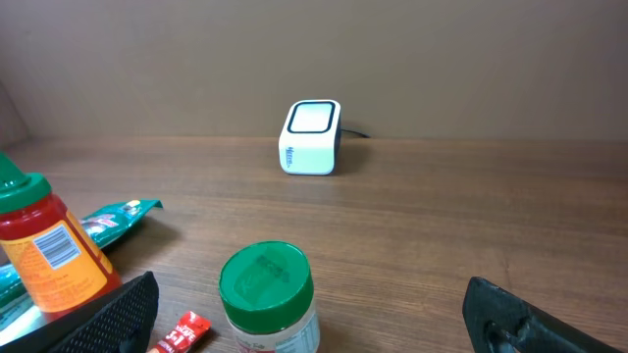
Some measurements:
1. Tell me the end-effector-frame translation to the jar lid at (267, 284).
Left 0.030 metres; down 0.085 metres; forward 0.092 metres.
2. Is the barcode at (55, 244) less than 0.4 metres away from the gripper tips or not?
Yes.
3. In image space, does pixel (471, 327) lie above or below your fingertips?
Below.
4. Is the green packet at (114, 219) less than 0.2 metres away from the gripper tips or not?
No.
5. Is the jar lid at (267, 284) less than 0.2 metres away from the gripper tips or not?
Yes.
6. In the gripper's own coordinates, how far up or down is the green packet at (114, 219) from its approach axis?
Down 0.135 metres.
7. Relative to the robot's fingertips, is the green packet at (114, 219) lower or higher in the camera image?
Higher.
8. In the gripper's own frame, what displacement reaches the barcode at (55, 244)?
Left 0.199 metres; down 0.079 metres; forward 0.126 metres.
